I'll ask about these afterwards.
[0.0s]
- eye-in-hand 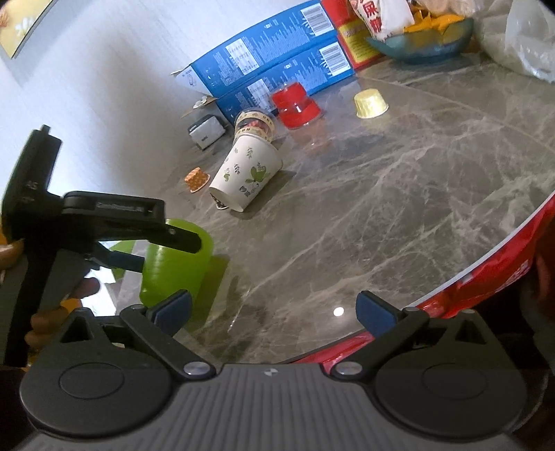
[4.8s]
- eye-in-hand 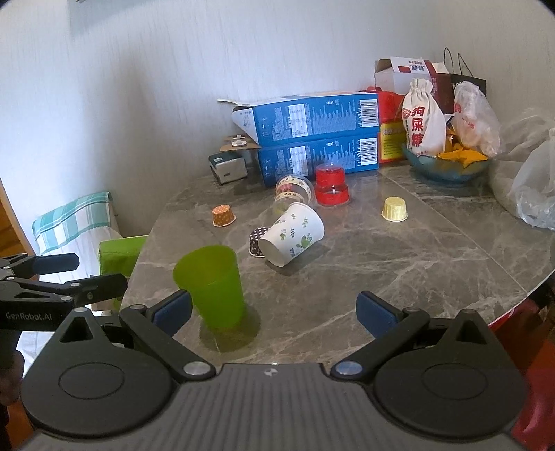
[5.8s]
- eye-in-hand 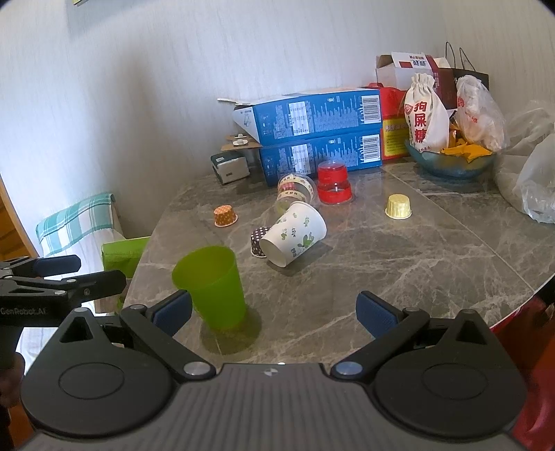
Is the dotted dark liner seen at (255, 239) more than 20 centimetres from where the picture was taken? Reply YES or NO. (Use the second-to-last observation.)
YES
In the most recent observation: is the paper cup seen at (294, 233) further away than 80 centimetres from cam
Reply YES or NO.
NO
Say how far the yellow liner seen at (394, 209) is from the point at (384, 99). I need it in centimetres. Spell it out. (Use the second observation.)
thirty-seven centimetres
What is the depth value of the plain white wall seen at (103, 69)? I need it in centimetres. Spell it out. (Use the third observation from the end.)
fifty-nine centimetres
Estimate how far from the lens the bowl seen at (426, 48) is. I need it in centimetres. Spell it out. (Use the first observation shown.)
thirty-one centimetres
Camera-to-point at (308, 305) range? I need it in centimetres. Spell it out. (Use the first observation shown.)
nineteen centimetres
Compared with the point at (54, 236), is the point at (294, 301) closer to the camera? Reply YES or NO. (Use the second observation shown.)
YES
